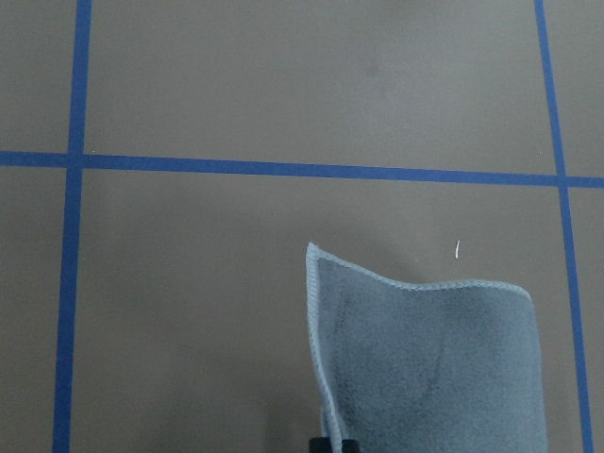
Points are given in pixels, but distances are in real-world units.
What's the spatial distance between point (295, 90) and point (176, 113)? Reply in plain English.
Taking depth into account, point (295, 90) and point (176, 113) are 9.4 cm apart.
I'm wondering how far point (136, 118) is from point (80, 309). Reply in plain English.
The direct distance between point (80, 309) and point (136, 118) works out to 13.9 cm.
What's the depth of point (80, 309) in this frame? Reply in plain English.
Measured from the camera, point (80, 309) is 29.4 cm away.
Depth estimate for point (136, 118), please. Reply in plain English.
The depth of point (136, 118) is 31.9 cm.
From the viewpoint of this shot, is point (295, 90) under 50 cm away? Write 1 for yes and 0 for no.
1
What's the depth of point (438, 235) in this frame? Reply in plain English.
The distance from the camera to point (438, 235) comes out to 36.0 cm.
